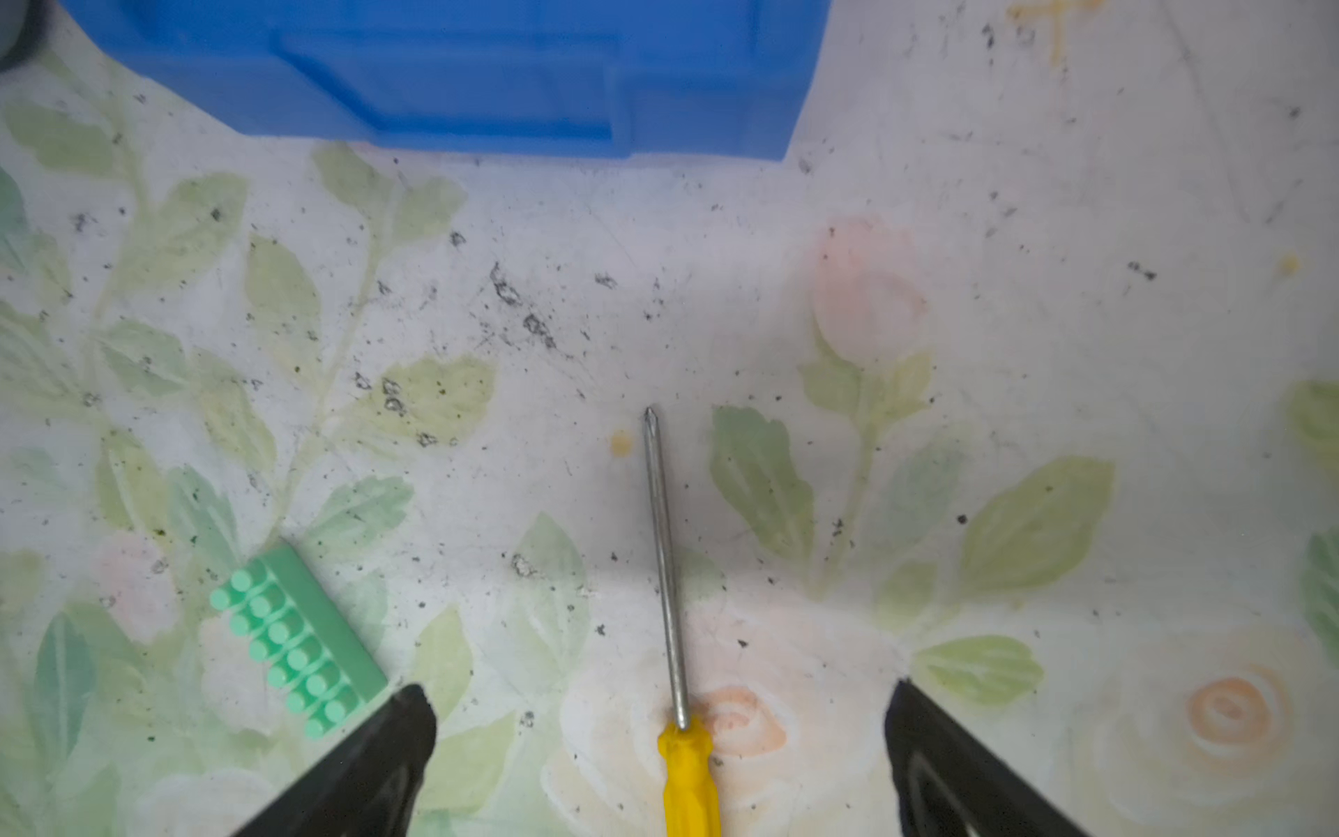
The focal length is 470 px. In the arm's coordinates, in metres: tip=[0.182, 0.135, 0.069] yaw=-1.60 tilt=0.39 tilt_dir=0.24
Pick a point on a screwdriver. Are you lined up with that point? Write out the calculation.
Screwdriver: pixel (674, 616)
Where the gripper would land: (672, 586)
Error right in the picture ~ 0.000 m
Error up in the picture ~ -0.010 m
Picture right, in the arm's axes = (cos(yaw), sin(yaw)) = (cos(-1.60), sin(-1.60)) = (-0.029, -1.000)
Picture up, in the arm's axes = (-sin(yaw), cos(yaw)) = (1.000, -0.029)
Move = error right * picture right + error up * picture up = 0.000 * (-0.029, -1.000) + (-0.010) * (1.000, -0.029) = (-0.010, 0.000) m
Target = tip + move = (0.182, 0.135) + (-0.010, 0.000) = (0.172, 0.135) m
Distance to move = sqrt((-0.010)**2 + 0.000**2) = 0.010 m
Lined up (within 0.02 m)? 0.010 < 0.02, so yes
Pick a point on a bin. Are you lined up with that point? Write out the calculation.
Bin: pixel (508, 72)
Where the gripper would land: (672, 586)
Error right in the picture ~ -0.034 m
Error up in the picture ~ 0.124 m
Picture right, in the arm's axes = (cos(yaw), sin(yaw)) = (cos(-1.60), sin(-1.60)) = (-0.029, -1.000)
Picture up, in the arm's axes = (-sin(yaw), cos(yaw)) = (1.000, -0.029)
Move = error right * picture right + error up * picture up = -0.034 * (-0.029, -1.000) + 0.124 * (1.000, -0.029) = (0.125, 0.030) m
Target = tip + move = (0.182, 0.135) + (0.125, 0.030) = (0.307, 0.165) m
Distance to move = sqrt(0.125**2 + 0.030**2) = 0.129 m
Lined up (within 0.02 m)? 0.129 >= 0.02, so no
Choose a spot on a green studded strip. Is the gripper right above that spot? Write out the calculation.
Green studded strip: pixel (297, 637)
Where the gripper would land: (672, 586)
Error right in the picture ~ -0.123 m
Error up in the picture ~ -0.016 m
Picture right, in the arm's axes = (cos(yaw), sin(yaw)) = (cos(-1.60), sin(-1.60)) = (-0.029, -1.000)
Picture up, in the arm's axes = (-sin(yaw), cos(yaw)) = (1.000, -0.029)
Move = error right * picture right + error up * picture up = -0.123 * (-0.029, -1.000) + (-0.016) * (1.000, -0.029) = (-0.012, 0.123) m
Target = tip + move = (0.182, 0.135) + (-0.012, 0.123) = (0.170, 0.258) m
Distance to move = sqrt((-0.012)**2 + 0.123**2) = 0.124 m
Lined up (within 0.02 m)? 0.124 >= 0.02, so no
